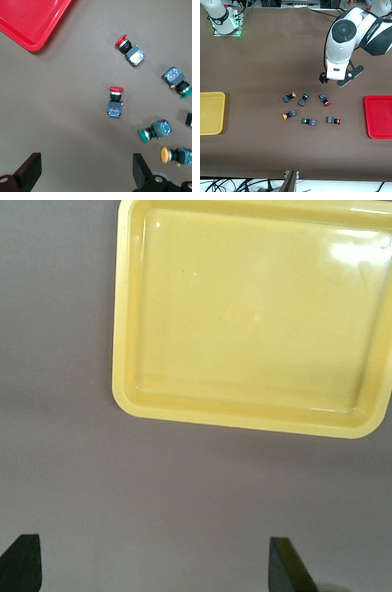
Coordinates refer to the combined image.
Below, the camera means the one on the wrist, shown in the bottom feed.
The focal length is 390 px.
end effector approach offset of the yellow tray near (124, 312): 30.1 cm.
wrist-cam vertical offset from the gripper's centerline to the yellow tray near (124, 312): Up: 13.0 cm.
gripper lateral delta to the yellow tray near (124, 312): Left: 5.6 cm.
